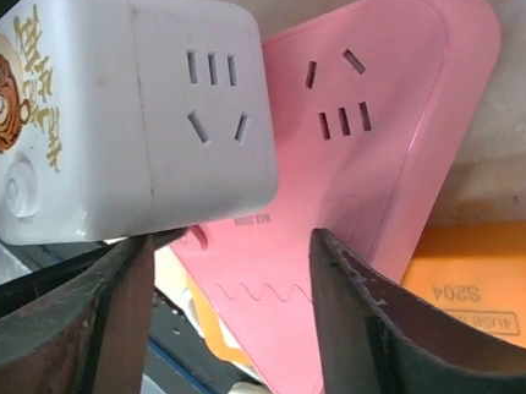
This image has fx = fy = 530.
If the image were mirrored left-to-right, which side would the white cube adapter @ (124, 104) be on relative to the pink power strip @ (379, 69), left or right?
Right
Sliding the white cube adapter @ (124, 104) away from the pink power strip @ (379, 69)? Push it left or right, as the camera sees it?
Left
